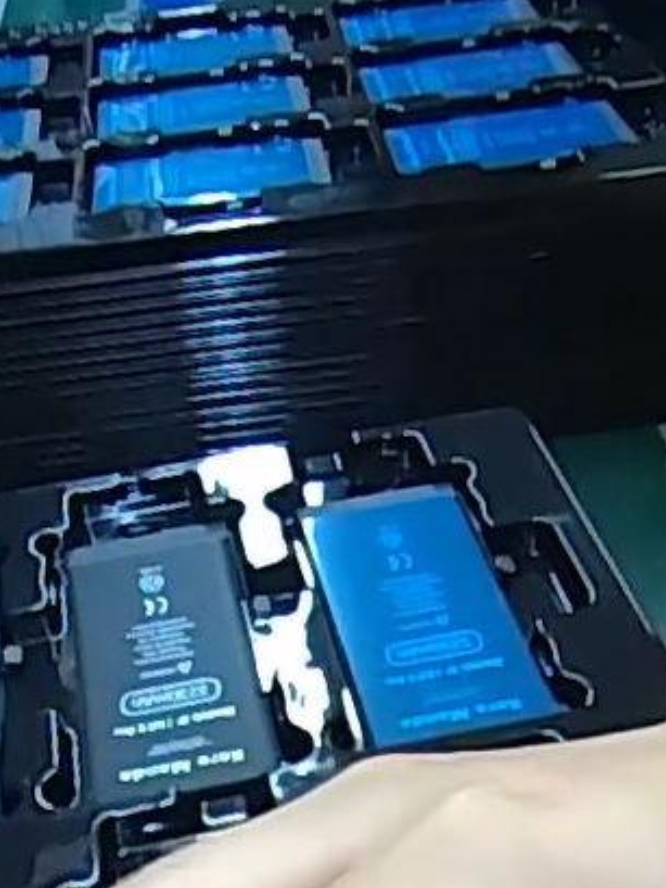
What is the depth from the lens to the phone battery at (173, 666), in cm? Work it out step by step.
Edge pixels: (136, 537), (186, 790)
Physical size across the line of sight ≈ 6.3 cm
Apparent size = sqrt((186 - 136)^2 + (790 - 537)^2) = 258 px
Focal length ≈ 1280 px
Distance = focal length * physical size / apparent size = 1280 * 6.3 / 258 = 31.3 cm
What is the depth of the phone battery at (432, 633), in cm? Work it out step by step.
Edge pixels: (391, 490), (467, 733)
Physical size across the line of sight ≈ 6.3 cm
Apparent size = sqrt((467 - 391)^2 + (733 - 490)^2) = 255 px
Distance = focal length * physical size / apparent size = 1280 * 6.3 / 255 = 31.6 cm
